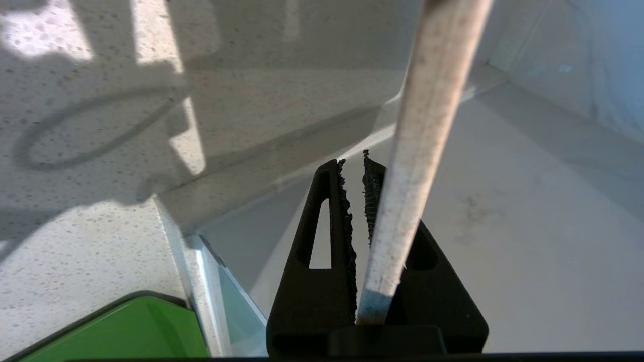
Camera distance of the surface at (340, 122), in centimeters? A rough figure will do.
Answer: Maybe 40 centimeters.
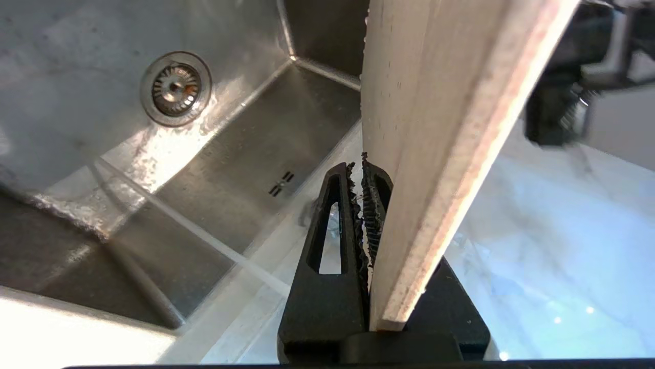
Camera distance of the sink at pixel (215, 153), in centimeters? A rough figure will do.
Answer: Maybe 57 centimeters.
